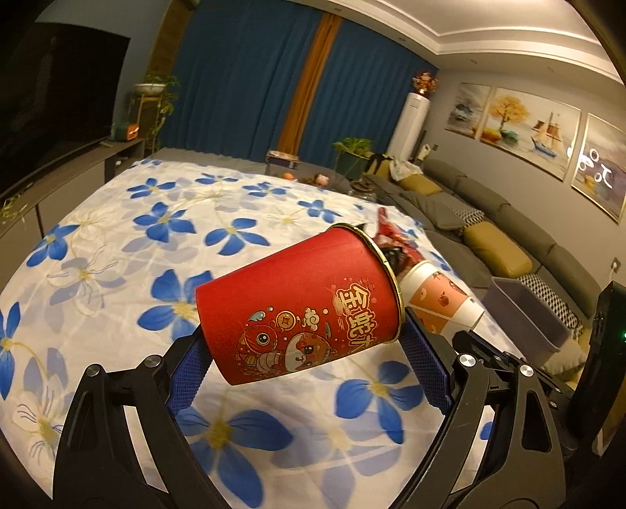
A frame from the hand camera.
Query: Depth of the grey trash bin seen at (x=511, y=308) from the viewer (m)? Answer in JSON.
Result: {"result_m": 0.306}
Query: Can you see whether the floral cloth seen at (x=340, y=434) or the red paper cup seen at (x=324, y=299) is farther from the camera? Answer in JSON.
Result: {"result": "floral cloth"}
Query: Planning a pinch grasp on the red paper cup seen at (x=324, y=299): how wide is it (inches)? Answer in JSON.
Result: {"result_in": 2.2}
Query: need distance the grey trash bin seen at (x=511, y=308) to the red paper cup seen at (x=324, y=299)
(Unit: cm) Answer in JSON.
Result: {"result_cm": 42.5}
